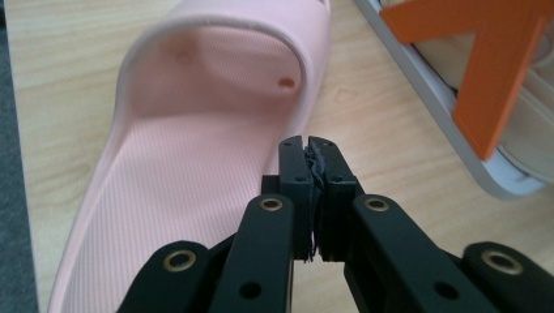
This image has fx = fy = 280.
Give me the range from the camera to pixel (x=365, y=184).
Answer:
From the lens, pixel (x=365, y=184) is about 18.3 cm away.
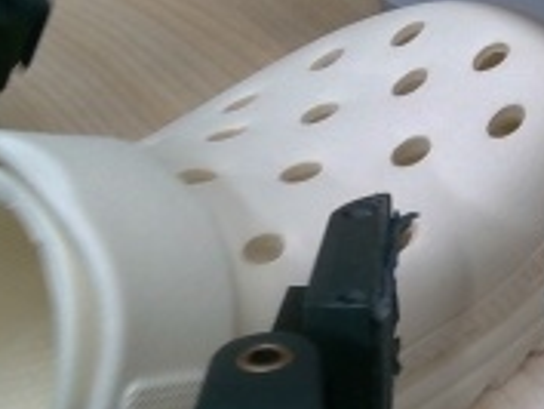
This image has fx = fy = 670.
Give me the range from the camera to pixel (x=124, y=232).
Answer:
From the lens, pixel (x=124, y=232) is about 13.0 cm away.
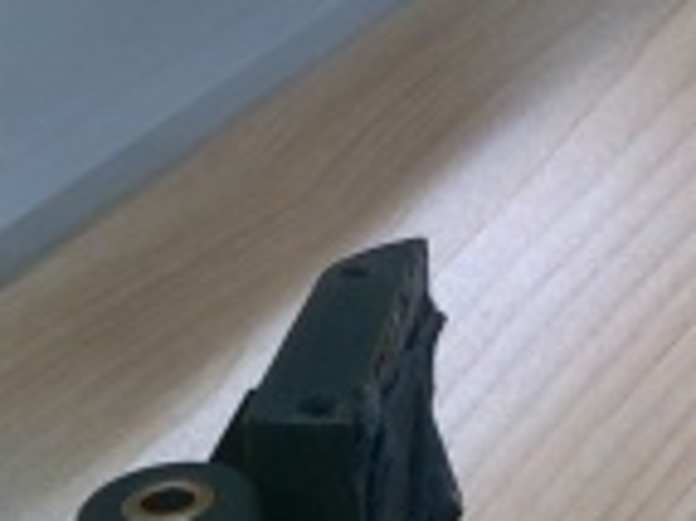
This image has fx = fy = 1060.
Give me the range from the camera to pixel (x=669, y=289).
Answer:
From the lens, pixel (x=669, y=289) is about 20.5 cm away.
